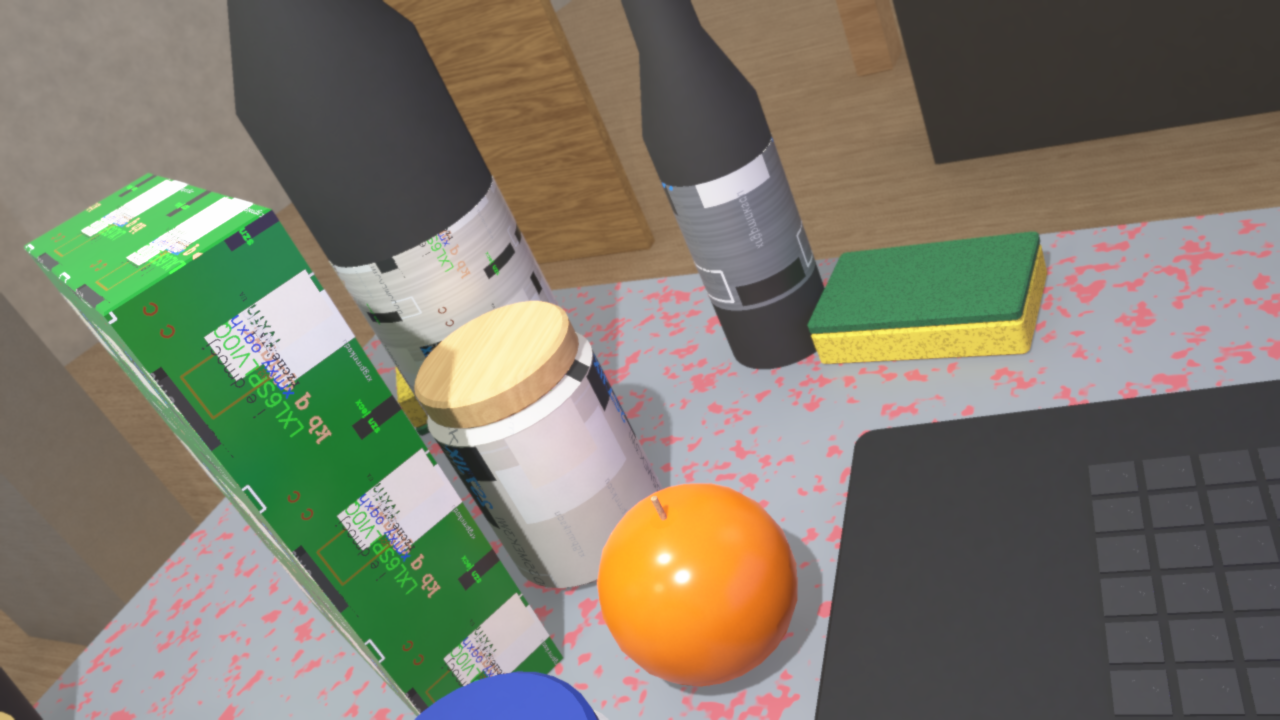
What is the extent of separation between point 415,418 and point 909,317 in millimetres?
306

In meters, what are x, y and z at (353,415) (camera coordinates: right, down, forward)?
(-0.100, 0.019, 0.359)

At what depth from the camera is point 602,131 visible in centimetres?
224.6

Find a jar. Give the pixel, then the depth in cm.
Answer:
[536,438], 42.5 cm

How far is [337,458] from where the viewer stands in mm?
359

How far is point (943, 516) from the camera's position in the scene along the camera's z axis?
16.08 inches

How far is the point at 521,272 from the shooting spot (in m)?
0.50

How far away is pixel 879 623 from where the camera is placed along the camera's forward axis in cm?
37.9

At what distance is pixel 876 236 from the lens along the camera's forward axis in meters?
2.05

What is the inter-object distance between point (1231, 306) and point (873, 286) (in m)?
0.16

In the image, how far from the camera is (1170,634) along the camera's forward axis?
1.087 ft

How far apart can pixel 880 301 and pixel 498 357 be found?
0.660ft

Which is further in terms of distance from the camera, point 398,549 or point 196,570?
point 196,570

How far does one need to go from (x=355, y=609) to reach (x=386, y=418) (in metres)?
0.07

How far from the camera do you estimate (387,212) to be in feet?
1.48

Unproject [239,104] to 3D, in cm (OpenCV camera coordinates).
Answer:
(-17.1, -10.9, 44.1)

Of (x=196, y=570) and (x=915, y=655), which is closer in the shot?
(x=915, y=655)

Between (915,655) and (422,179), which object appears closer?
(915,655)
